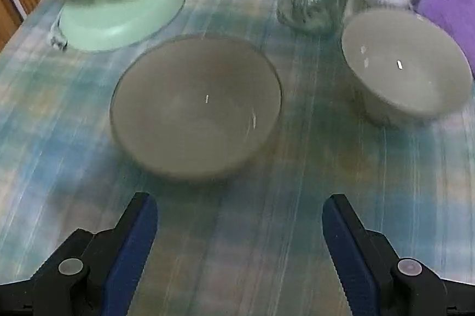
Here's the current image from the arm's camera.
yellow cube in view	No
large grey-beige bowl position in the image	<195, 106>
